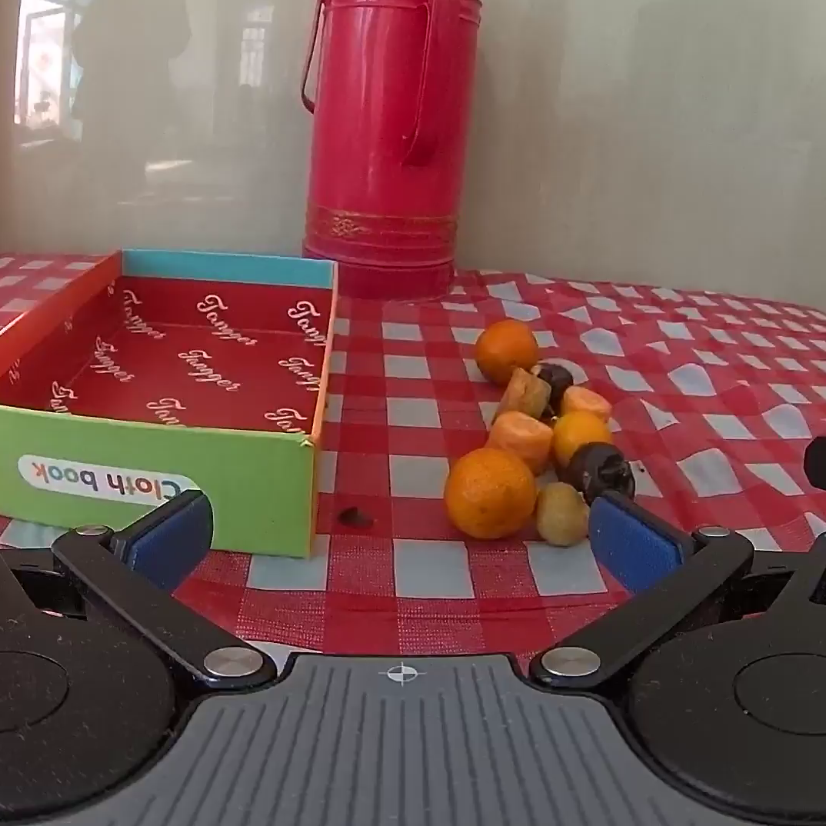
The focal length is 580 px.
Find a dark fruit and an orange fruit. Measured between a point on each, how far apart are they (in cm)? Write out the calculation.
Dark fruit: at (597, 466), depth ≈ 24.5 cm
Orange fruit: at (490, 484), depth ≈ 22.5 cm
Difference in the image plane ≈ 5.2 cm
Depth difference = 24.5 - 22.5 = 2.0 cm
Straight-line distance = √(difference in the image plane² + depth difference²) = √(5.2² + 2.0²) = 5.6 cm
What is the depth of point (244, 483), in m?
0.196
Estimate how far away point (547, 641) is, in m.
0.187
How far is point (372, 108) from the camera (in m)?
0.452
